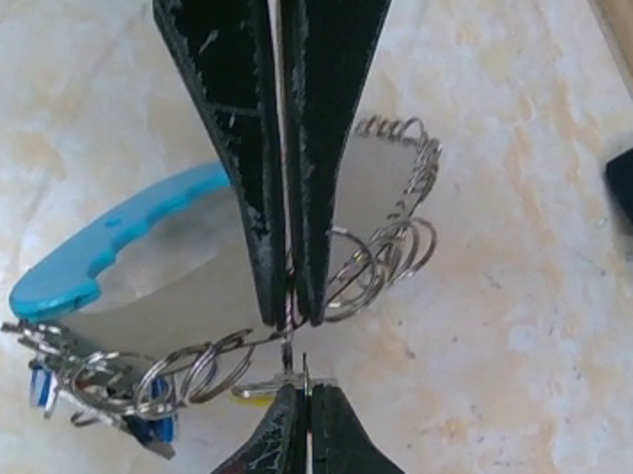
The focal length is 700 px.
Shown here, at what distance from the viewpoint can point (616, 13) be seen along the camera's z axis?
0.348 meters

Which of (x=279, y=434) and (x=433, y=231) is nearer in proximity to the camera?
(x=279, y=434)

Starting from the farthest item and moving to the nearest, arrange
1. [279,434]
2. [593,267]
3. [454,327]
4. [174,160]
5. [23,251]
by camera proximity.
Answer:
[593,267] → [454,327] → [174,160] → [23,251] → [279,434]

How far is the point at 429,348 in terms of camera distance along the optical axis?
312mm

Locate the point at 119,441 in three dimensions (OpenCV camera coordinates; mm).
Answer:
(-78, 81, 272)

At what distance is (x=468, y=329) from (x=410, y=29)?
14.1cm

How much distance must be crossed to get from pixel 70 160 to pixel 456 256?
172 millimetres

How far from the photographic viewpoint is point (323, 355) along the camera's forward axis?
29.9 centimetres

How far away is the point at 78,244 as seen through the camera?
0.231m

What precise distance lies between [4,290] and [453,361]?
0.192 meters

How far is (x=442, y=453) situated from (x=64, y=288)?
186mm

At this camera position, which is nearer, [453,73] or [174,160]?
[174,160]

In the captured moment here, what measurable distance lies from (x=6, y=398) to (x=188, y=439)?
0.072 meters

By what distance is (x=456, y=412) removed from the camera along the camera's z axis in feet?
1.022

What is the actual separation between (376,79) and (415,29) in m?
0.032

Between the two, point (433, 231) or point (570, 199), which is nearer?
point (433, 231)

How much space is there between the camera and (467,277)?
1.055 feet

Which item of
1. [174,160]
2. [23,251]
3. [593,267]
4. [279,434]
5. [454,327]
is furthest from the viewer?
[593,267]

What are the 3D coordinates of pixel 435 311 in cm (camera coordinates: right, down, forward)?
(5.4, 3.4, 31.5)

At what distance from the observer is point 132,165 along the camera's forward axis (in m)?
0.288

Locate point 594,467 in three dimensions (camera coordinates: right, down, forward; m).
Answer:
(0.136, 0.113, 0.327)

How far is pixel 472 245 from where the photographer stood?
0.324 meters

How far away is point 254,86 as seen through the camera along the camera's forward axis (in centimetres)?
11.6
